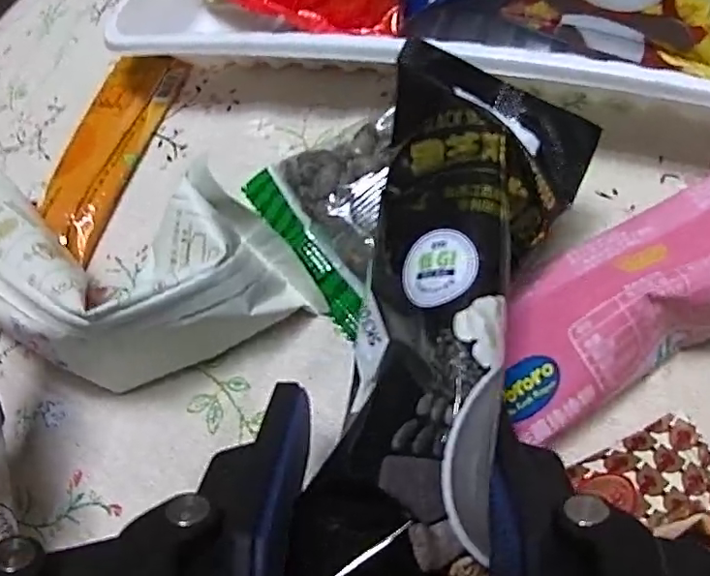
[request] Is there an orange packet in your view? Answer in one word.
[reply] Yes
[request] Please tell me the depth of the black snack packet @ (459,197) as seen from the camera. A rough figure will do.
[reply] About 11 centimeters
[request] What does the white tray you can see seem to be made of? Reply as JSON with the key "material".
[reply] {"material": "plastic"}
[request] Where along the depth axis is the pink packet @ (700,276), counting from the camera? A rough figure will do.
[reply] About 11 centimeters
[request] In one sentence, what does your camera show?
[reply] Several colourful packets lie on a floral-patterned surface, with a black packet between the gripper's fingers and a white tray holding more packets behind.
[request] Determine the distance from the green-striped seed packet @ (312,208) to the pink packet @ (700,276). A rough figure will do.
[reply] About 9 centimeters
